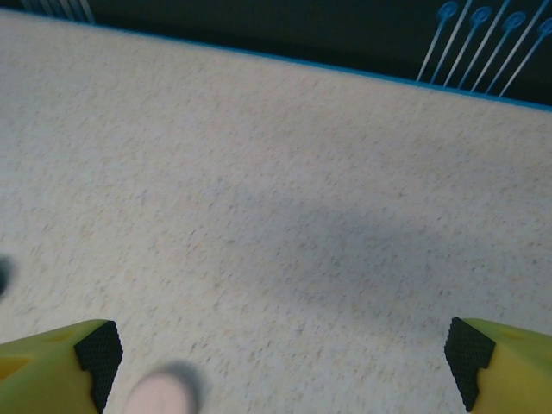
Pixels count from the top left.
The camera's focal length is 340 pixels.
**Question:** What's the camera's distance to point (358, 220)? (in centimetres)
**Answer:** 33.6 centimetres

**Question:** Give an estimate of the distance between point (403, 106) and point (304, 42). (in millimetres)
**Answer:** 166 millimetres

